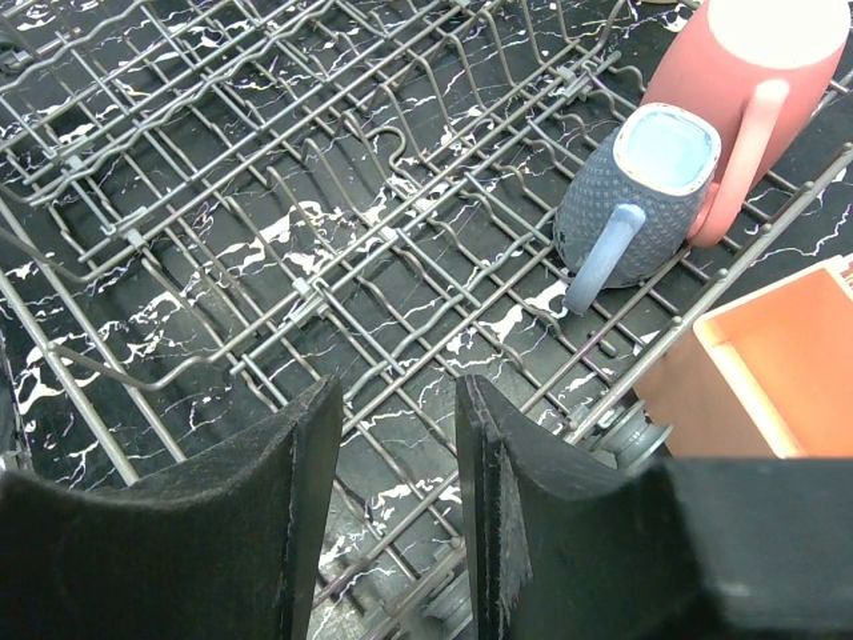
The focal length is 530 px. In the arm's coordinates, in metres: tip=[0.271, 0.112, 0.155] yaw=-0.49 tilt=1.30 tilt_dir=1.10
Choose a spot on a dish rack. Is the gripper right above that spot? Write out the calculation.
Dish rack: pixel (264, 196)
Going straight down, the gripper lands at: (428, 463)
Error right in the picture ≈ -0.107 m
Error up in the picture ≈ 0.175 m
Picture right, in the arm's axes = (cos(yaw), sin(yaw)) = (cos(-0.49), sin(-0.49)) = (0.882, -0.471)
Picture up, in the arm's axes = (-sin(yaw), cos(yaw)) = (0.471, 0.882)
Move = error right × picture right + error up × picture up = -0.107 × (0.882, -0.471) + 0.175 × (0.471, 0.882) = (-0.012, 0.205) m
Target = tip + move = (0.271, 0.112) + (-0.012, 0.205) = (0.259, 0.317) m
Length of the move = √((-0.012)² + 0.205²) = 0.205 m
Lined up (within 0.02 m)? 0.205 ≥ 0.02, so no
